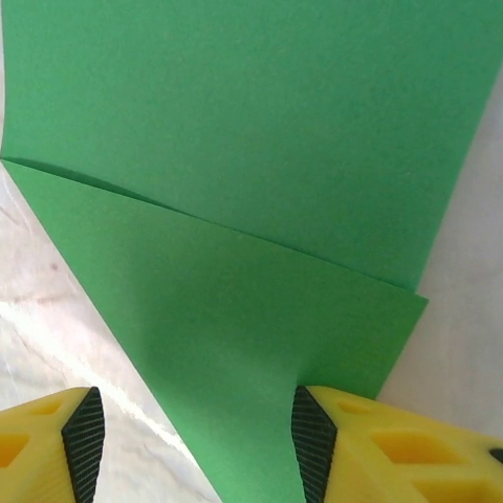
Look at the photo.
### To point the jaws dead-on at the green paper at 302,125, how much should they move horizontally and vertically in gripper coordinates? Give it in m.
It's 0.019 metres to the right and 0.060 metres up.

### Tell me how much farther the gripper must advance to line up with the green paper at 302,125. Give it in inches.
Close to 0.4 inches.

